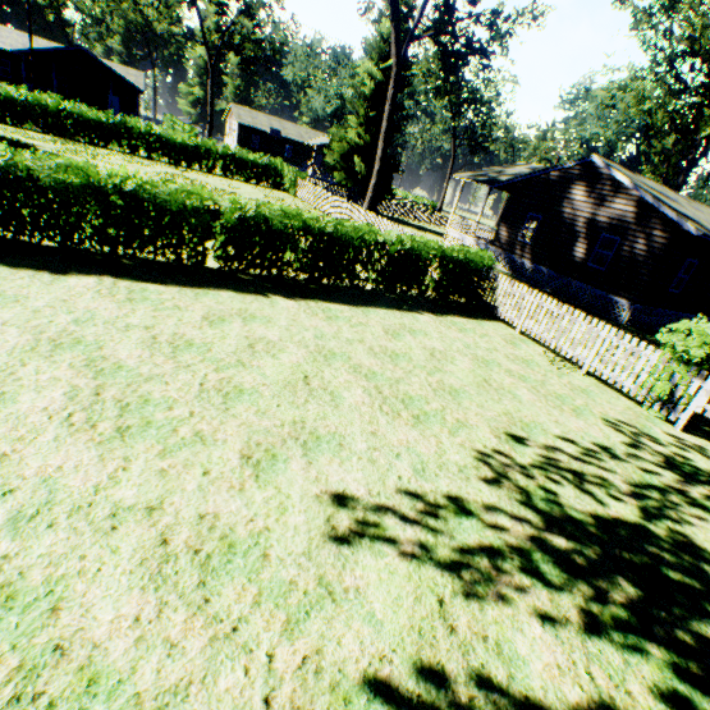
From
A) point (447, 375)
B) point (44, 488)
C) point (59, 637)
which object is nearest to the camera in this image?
point (59, 637)

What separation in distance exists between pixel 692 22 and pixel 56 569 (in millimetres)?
45111

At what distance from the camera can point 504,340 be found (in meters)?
11.6

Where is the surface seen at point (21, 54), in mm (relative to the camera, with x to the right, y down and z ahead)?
(-32957, -29677, 42876)

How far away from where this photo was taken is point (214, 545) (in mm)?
3566

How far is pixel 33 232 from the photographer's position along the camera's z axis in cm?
835

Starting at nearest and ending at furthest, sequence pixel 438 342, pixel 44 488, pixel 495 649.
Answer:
pixel 495 649 < pixel 44 488 < pixel 438 342

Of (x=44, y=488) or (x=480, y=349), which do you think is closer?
(x=44, y=488)

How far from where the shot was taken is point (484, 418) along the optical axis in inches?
274

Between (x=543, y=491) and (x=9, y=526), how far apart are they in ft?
19.0

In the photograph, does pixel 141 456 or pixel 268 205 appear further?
pixel 268 205

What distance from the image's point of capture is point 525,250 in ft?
78.8

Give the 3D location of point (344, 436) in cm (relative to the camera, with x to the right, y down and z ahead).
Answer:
(-13, 112, 550)

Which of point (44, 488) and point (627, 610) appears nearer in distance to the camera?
point (44, 488)

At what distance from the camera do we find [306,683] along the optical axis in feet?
9.06

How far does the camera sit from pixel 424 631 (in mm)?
3293

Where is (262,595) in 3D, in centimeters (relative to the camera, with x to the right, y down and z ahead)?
(-74, 195, 326)

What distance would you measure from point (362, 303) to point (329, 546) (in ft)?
26.8

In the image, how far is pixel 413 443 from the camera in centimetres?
577

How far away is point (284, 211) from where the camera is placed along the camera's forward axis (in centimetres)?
1038

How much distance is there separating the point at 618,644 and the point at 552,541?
3.73ft

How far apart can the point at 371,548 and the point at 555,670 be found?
181cm

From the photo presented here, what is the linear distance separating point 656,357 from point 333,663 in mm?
9633
